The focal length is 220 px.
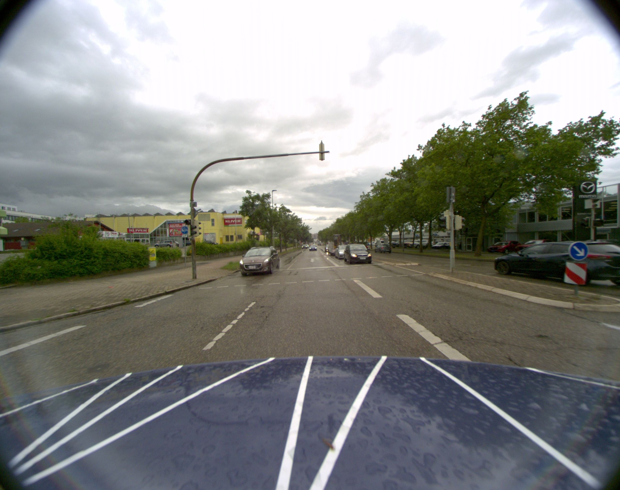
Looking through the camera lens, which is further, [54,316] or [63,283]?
[63,283]

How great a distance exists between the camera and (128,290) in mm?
8788

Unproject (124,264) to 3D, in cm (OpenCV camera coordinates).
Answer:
(-1112, 100, 1296)

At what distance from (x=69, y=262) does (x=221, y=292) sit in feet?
27.9

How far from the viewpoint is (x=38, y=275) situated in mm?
9133

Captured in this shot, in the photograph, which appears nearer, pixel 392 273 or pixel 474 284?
pixel 474 284

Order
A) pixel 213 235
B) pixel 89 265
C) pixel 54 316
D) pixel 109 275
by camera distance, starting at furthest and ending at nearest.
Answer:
pixel 213 235
pixel 109 275
pixel 89 265
pixel 54 316

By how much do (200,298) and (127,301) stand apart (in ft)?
7.40

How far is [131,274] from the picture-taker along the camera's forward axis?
521 inches

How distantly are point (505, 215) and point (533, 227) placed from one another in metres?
6.70

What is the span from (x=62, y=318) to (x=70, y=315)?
178mm

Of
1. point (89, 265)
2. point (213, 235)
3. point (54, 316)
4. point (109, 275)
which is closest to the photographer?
point (54, 316)

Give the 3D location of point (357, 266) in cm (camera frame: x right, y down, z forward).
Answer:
(325, 134, 1527)

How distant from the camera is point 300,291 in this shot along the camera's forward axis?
317 inches

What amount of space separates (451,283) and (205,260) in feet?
73.0

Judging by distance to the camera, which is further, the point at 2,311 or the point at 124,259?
the point at 124,259

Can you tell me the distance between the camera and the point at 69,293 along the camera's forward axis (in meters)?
8.20

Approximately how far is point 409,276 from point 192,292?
9.43 metres

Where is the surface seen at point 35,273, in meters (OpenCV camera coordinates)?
(-11.58, 1.10, 9.15)

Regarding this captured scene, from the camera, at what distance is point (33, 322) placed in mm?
5384

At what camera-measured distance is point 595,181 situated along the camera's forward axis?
1688 centimetres

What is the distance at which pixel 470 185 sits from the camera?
1890cm

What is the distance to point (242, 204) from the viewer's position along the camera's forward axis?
68.7 feet
